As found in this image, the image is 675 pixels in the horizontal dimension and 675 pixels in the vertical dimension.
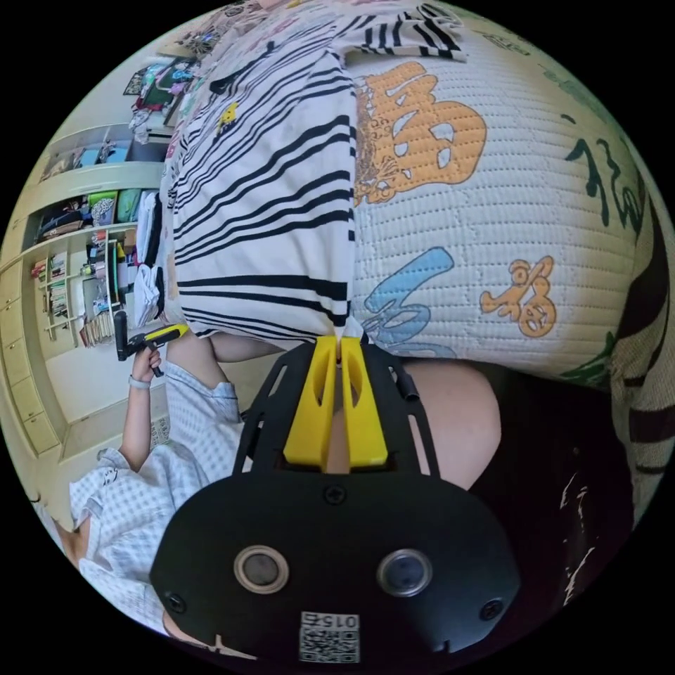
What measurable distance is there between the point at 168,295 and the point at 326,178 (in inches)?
28.30

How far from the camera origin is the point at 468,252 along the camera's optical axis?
4.23 inches

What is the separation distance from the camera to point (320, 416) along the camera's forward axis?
0.07m

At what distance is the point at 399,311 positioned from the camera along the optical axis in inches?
5.92

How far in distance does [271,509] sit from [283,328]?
0.20m

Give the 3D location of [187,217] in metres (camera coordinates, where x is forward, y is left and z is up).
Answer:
(0.320, 0.348, 0.291)

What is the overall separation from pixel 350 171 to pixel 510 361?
19.9 centimetres

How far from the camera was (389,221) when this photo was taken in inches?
5.08

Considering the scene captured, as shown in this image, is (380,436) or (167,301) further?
(167,301)

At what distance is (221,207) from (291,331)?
0.24m

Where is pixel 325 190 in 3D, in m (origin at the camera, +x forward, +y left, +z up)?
(0.136, 0.011, 0.127)

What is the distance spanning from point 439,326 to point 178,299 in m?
0.60

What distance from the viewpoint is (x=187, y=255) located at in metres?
0.34

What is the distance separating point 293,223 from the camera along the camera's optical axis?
0.554 feet

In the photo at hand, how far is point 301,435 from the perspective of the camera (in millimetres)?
67

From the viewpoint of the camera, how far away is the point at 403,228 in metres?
0.12

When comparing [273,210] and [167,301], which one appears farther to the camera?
[167,301]

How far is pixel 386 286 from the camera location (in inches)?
5.81

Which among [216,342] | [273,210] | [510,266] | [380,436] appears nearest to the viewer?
[380,436]

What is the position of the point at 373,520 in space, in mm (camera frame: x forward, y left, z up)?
(38, -9, -45)

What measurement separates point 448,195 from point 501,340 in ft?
0.36

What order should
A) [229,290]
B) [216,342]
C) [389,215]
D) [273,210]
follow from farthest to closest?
[216,342], [229,290], [273,210], [389,215]

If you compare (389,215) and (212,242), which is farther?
(212,242)
